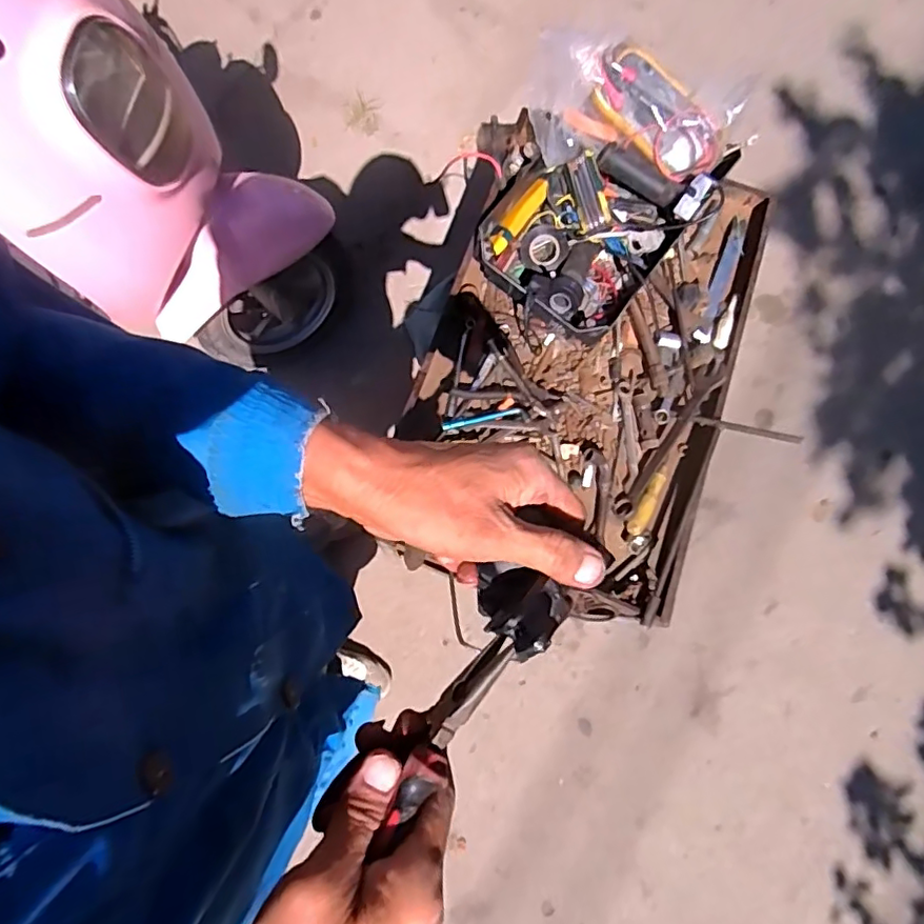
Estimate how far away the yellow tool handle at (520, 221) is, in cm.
78.0
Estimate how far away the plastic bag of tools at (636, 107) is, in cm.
75.3
